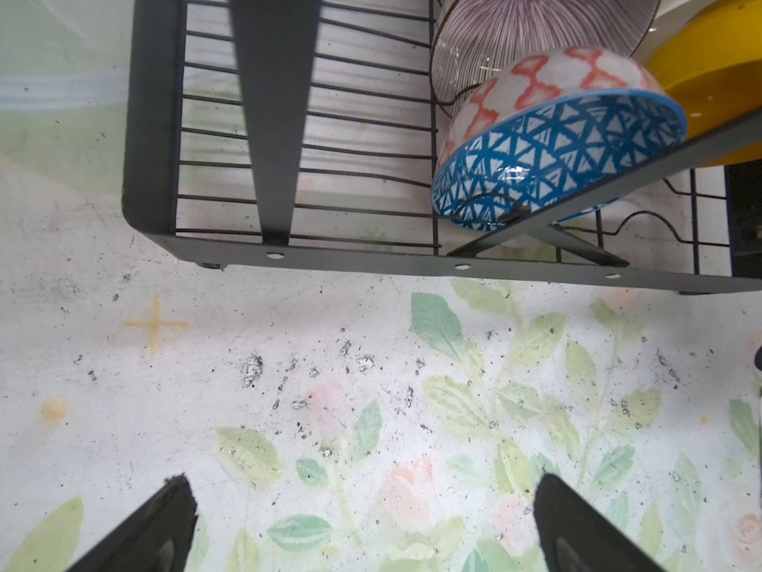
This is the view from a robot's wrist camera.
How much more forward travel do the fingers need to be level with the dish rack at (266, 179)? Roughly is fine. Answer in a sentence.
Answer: That'd be 6 cm.
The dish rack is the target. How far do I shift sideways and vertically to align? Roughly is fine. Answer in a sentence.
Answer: Shift it 3 cm left and 7 cm up.
